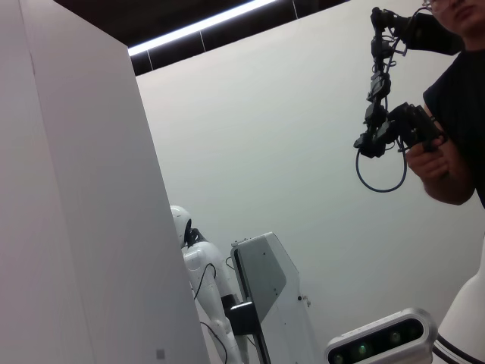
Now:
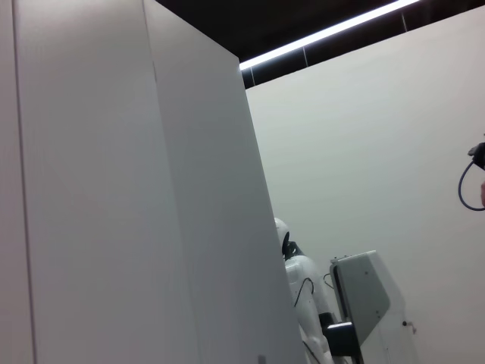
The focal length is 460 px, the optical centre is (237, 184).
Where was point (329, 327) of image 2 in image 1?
[231, 308]
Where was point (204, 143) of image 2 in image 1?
[92, 139]
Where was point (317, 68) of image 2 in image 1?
[214, 54]
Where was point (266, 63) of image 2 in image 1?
[163, 46]
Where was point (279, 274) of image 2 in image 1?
[177, 265]
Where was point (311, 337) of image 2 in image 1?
[215, 320]
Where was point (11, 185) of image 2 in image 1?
out of view
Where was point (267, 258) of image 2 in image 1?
[164, 252]
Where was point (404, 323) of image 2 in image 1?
[299, 298]
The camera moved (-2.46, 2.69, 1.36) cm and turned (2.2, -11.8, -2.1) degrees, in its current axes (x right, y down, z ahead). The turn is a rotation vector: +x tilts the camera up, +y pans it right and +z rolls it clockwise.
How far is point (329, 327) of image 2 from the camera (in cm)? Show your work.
Match in image 1: (231, 308)
Lens distortion: small
With the camera's turn undone = (231, 308) rotated by (-2.2, 11.8, 2.1) degrees = (322, 331)
Disparity in x = 322 - 329 = -7 px, too small to triangulate
Depth ≈ 218.1 cm
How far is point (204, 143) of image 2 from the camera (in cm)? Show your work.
Match in image 1: (92, 139)
Lens distortion: small
With the camera's turn undone = (92, 139) rotated by (-2.2, 11.8, 2.1) degrees = (193, 155)
Disparity in y = 155 - 143 = 12 px
Pixels from centre = 155 - 184 = -29 px
Depth = (focal length · move down - pixels from centre · move ahead) / disparity = (460 · 2.69 - (-29) · 1.36) / 12 = (1237.4 - (-39.44)) / 12 = 1276.84 / 12 = 106.4 cm
